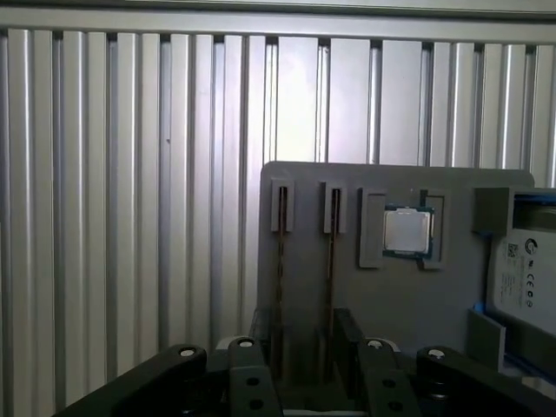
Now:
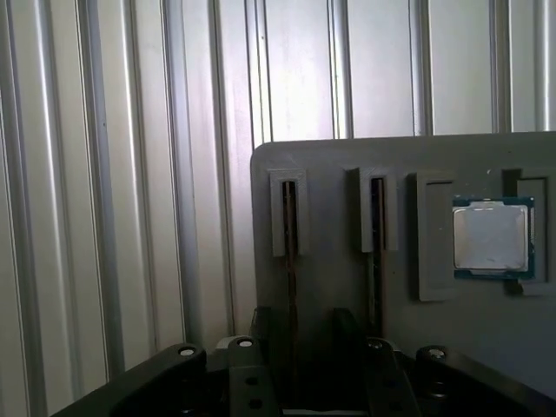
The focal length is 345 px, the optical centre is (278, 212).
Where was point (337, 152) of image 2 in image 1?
[315, 170]
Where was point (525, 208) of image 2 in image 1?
[428, 214]
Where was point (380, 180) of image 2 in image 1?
[337, 190]
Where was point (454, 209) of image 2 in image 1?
[386, 212]
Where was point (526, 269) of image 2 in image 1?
[426, 252]
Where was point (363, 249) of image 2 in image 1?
[324, 231]
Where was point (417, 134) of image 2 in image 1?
[368, 162]
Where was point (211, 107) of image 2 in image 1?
[238, 135]
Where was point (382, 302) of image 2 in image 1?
[337, 267]
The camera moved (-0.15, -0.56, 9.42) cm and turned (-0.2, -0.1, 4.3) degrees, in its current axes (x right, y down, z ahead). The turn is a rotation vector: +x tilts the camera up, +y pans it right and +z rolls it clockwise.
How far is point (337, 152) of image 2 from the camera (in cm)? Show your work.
Match in image 1: (315, 170)
Lens distortion: small
Corrected for the turn = (315, 170) rotated by (0.2, 0.1, -4.3) degrees = (312, 166)
Disparity in x = 312 - 337 = -25 px
Pixels from centre = 312 - 278 = 34 px
Depth = (focal length * move right - pixels from centre * move ahead) / disparity = (345 * (-0.15) - 34 * 9.42) / (-25) = (-51.75 - 320.28) / (-25) = -372.03 / (-25) = 14.9 cm
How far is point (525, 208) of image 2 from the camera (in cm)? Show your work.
Match in image 1: (428, 214)
Lens distortion: small
Corrected for the turn = (428, 214) rotated by (0.2, 0.1, -4.3) degrees = (428, 202)
Disparity in x = 428 - 525 = -97 px
Pixels from centre = 428 - 278 = 150 px
Depth = (focal length * move right - pixels from centre * move ahead) / disparity = (345 * (-0.15) - 150 * 9.42) / (-97) = (-51.75 - 1413) / (-97) = -1464.75 / (-97) = 15.1 cm
